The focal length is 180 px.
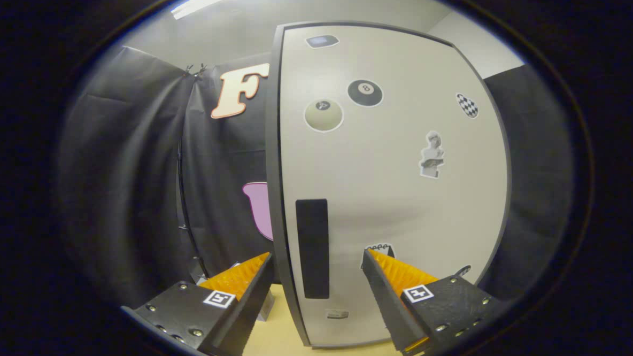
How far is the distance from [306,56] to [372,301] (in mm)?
424

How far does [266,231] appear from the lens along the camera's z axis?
65.9 centimetres

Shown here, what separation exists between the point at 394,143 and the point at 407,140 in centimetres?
1.7

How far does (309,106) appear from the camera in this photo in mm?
194

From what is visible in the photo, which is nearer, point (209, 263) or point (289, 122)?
point (289, 122)

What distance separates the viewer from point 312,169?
0.19 m

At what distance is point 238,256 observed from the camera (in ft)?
2.20

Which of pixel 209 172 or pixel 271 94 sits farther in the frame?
pixel 209 172

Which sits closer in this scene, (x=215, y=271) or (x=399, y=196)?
(x=399, y=196)

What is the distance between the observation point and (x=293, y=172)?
19.5 cm

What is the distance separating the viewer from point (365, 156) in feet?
0.61

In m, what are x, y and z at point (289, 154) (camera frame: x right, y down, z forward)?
(-0.031, -0.031, 0.195)

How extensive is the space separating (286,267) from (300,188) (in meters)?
0.12

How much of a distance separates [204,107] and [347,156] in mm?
884

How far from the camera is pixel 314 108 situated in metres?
0.19

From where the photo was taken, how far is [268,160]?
0.20 m

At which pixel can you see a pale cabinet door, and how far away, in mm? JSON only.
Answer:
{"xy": [395, 200], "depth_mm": 183}

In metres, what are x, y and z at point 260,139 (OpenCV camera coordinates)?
(-0.231, -0.184, 0.678)

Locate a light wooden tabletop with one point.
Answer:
(283, 350)
